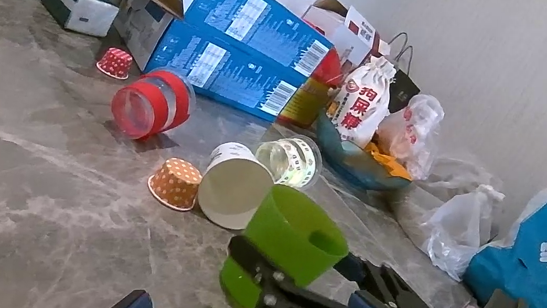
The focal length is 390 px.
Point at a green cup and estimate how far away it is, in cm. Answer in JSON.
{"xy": [291, 229], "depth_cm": 25.0}
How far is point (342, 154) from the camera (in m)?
0.714
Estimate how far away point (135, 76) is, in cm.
53.4
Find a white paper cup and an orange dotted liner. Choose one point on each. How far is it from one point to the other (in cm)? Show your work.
White paper cup: pixel (236, 182), depth ≈ 34.9 cm
Orange dotted liner: pixel (174, 184), depth ≈ 33.5 cm
Gap in the image plane ≈ 5.3 cm
Depth gap = 34.9 - 33.5 = 1.4 cm
Straight-line distance = sqrt(gap in the image plane^2 + depth gap^2) = sqrt(5.3^2 + 1.4^2) = 5.5 cm
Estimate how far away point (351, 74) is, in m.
0.723
